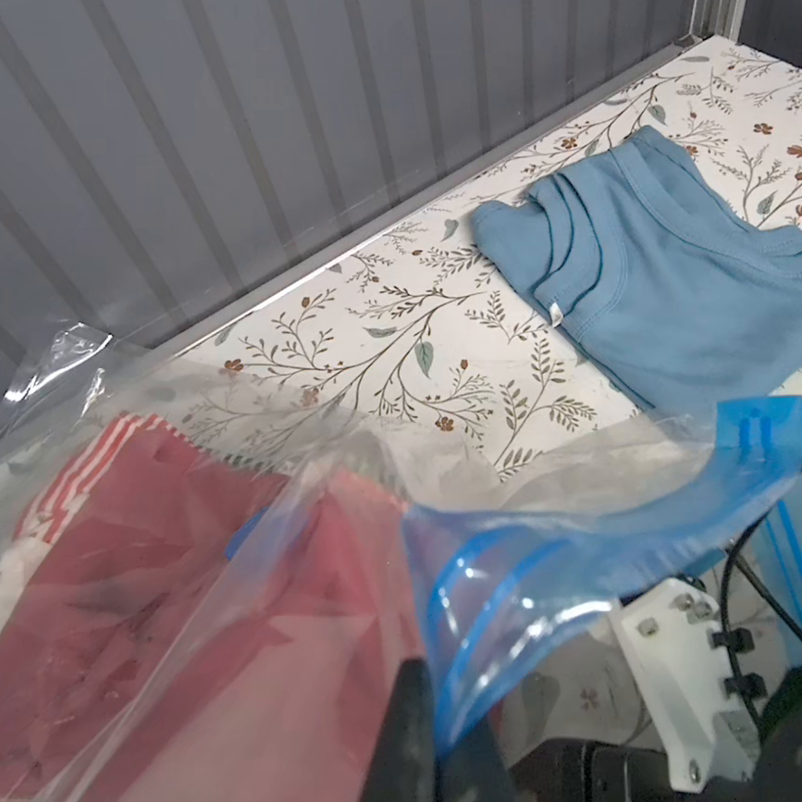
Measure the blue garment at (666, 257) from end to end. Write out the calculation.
True size ≈ 23.2 cm
Edge pixels: (568, 166), (790, 373)
Apparent size = √((790 - 568)² + (373 - 166)²) = 304 px
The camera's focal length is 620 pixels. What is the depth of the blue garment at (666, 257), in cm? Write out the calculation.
Depth = focal length × true size / apparent size = 620 × 23.2 / 304 = 47.3 cm
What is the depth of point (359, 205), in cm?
58.3
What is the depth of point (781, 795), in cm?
11.5
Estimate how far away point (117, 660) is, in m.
0.332
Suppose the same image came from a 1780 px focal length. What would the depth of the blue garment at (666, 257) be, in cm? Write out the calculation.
Depth = focal length × true size / apparent size = 1780 × 23.2 / 304 = 135.8 cm
